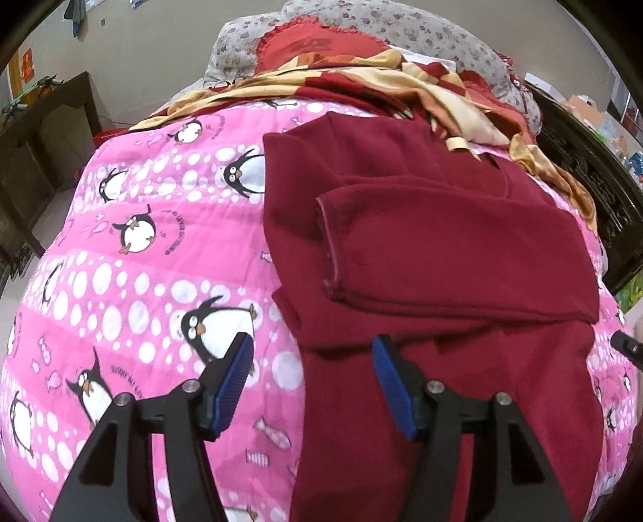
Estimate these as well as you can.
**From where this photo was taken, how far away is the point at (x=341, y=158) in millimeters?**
185mm.

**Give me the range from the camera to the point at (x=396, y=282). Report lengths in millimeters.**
145mm.

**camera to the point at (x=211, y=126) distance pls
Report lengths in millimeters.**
214mm.

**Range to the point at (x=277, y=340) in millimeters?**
153mm.

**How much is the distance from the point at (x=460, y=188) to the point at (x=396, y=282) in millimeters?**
130mm.

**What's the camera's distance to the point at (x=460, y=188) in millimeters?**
189mm.

